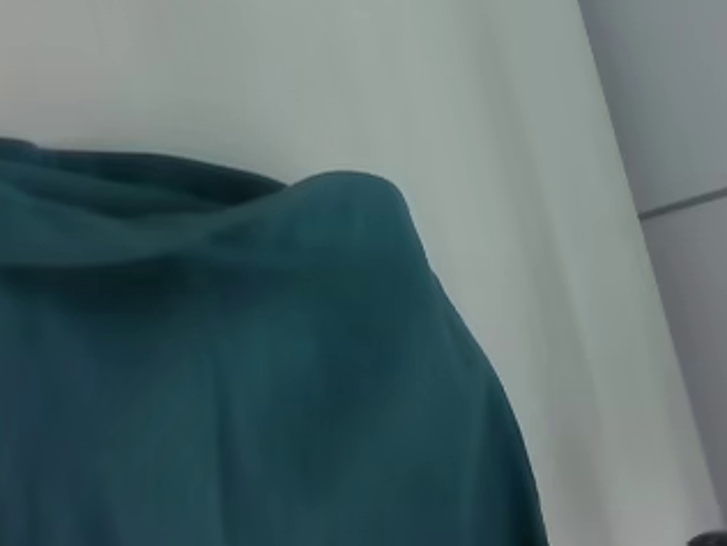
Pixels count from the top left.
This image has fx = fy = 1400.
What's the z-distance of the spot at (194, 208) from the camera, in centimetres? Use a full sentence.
The spot at (194, 208) is at a depth of 35.7 centimetres.
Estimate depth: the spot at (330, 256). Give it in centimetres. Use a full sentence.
From the lens, the spot at (330, 256) is about 36.1 centimetres away.
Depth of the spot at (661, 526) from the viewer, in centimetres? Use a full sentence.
From where the picture was taken, the spot at (661, 526) is about 74.6 centimetres away.
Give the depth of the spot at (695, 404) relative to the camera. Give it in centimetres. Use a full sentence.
The distance between the lens and the spot at (695, 404) is 91.1 centimetres.
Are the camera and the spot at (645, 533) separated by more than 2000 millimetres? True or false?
false
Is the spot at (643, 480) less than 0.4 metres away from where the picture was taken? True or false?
false
